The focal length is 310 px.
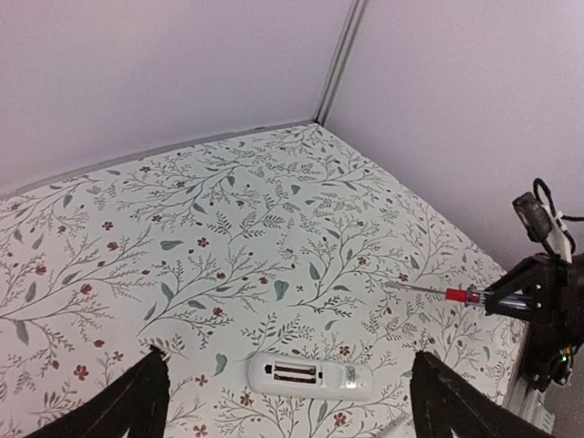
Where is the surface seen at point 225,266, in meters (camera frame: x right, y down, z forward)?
(-0.083, 0.069, 0.400)

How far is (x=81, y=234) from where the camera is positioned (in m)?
0.365

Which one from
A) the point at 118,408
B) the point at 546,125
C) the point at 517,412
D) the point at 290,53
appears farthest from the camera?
the point at 290,53

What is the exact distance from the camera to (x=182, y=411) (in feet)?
0.821

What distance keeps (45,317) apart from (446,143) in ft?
2.629

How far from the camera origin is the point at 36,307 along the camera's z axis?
10.64 inches

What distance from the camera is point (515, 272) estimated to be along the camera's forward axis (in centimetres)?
28.8

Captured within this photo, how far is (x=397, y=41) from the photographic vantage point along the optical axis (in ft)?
2.132

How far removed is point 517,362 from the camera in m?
0.385

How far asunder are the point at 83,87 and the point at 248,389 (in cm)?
48.4

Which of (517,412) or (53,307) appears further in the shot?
(517,412)

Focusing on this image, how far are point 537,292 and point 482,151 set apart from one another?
0.438 meters

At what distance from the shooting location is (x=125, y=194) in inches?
17.45

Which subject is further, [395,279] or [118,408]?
[395,279]

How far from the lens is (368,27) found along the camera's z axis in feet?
2.261

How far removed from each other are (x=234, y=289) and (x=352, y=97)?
63.7 centimetres

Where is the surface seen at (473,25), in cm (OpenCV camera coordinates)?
(39.8, -41.0, 50.7)

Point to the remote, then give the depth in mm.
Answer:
[347,380], 299 mm
